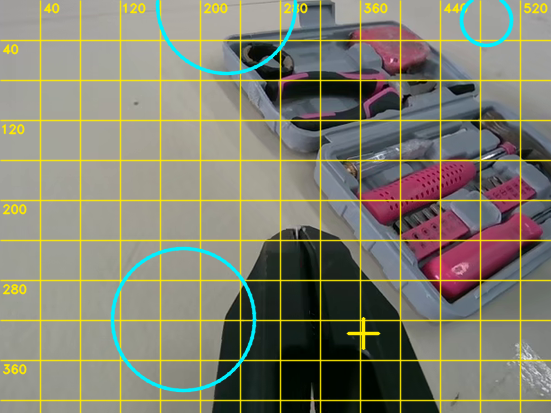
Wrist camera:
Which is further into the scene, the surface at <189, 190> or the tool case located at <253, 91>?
the tool case located at <253, 91>
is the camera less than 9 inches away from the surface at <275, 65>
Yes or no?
no
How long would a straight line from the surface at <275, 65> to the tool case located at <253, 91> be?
1.9 inches
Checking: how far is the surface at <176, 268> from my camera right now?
6.7 inches
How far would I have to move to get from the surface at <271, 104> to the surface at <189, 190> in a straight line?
3.1 inches
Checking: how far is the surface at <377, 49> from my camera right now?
12.4 inches
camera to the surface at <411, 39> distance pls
13.0 inches
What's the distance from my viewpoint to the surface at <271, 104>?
9.1 inches
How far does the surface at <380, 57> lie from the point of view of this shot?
12.1 inches
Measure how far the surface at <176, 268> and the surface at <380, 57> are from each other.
10.0 inches
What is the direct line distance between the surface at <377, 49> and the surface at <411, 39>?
1.7 inches
